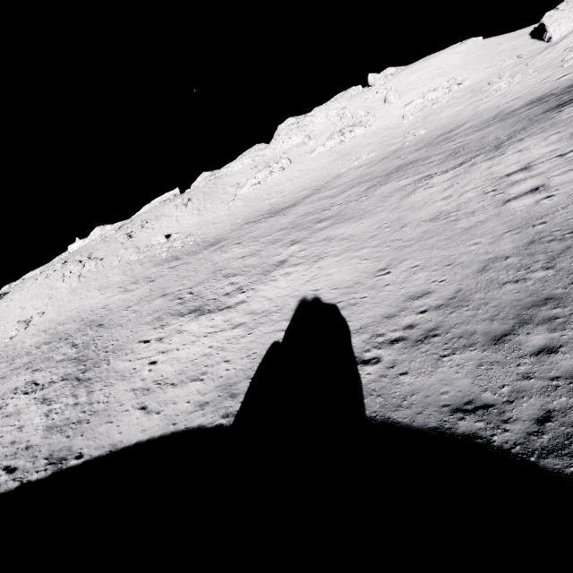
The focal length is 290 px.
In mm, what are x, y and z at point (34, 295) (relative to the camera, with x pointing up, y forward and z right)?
(-1368, 46094, -40548)

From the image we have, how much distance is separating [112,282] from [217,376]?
34314 mm

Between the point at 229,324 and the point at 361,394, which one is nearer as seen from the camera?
the point at 361,394

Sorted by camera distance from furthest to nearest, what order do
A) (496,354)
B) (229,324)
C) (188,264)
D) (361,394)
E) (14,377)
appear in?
(188,264)
(14,377)
(229,324)
(361,394)
(496,354)

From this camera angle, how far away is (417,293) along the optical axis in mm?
12281

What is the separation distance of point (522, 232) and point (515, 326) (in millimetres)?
5597

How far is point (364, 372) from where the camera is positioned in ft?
33.1

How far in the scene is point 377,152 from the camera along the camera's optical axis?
45.5 metres

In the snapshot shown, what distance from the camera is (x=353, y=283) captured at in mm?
15930

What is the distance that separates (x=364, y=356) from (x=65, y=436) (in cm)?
1545

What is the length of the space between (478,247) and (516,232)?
1.40m

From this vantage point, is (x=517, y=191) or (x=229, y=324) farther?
(x=229, y=324)

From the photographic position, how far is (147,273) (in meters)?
39.2

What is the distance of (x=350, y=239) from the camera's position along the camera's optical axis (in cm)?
2095

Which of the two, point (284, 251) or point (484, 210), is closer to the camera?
point (484, 210)

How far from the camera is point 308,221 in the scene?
28.9 metres

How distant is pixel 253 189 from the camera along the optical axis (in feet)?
182

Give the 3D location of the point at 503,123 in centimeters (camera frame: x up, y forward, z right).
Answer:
(1499, 2628, 1992)

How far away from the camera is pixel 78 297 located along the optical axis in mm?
40219

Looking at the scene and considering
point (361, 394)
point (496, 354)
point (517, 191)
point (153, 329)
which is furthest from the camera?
point (153, 329)

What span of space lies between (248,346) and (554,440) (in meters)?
12.4

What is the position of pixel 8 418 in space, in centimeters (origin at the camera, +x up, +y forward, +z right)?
(-828, 1795, -1742)

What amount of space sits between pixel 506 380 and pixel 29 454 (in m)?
20.4
